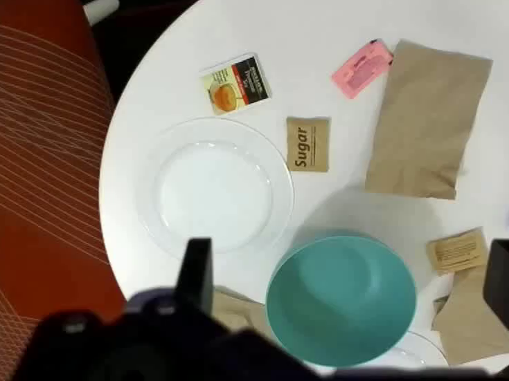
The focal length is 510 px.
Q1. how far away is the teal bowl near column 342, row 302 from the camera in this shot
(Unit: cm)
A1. 63.4 centimeters, roughly.

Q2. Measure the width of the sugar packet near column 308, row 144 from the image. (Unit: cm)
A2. Probably around 4.6 centimeters.

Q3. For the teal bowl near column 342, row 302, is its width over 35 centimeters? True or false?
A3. false

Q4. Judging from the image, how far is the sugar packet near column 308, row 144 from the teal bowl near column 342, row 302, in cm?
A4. Just about 20.6 centimeters.

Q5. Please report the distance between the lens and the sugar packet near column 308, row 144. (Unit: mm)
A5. 572 millimeters.

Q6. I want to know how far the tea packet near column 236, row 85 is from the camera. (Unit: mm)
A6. Maybe 554 millimeters.

